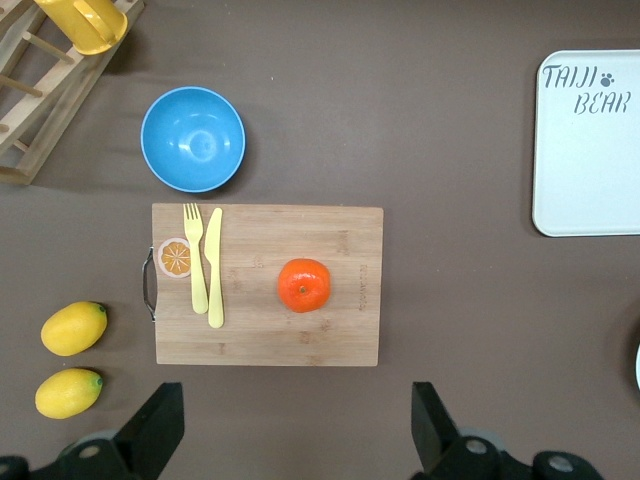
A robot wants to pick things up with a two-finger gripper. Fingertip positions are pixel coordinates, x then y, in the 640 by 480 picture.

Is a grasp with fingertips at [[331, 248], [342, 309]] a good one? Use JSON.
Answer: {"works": false, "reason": "misses"}

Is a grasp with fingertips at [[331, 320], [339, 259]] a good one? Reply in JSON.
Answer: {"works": false, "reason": "slips"}

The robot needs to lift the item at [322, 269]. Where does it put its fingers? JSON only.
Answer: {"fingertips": [[271, 282], [336, 287]]}

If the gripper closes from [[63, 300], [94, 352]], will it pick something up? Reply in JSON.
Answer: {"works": true}

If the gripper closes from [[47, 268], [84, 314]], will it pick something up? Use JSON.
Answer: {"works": false, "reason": "finger_hits_object"}

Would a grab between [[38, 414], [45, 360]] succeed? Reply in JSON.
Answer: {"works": false, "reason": "slips"}

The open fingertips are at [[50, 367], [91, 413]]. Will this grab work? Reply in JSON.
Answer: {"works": true}

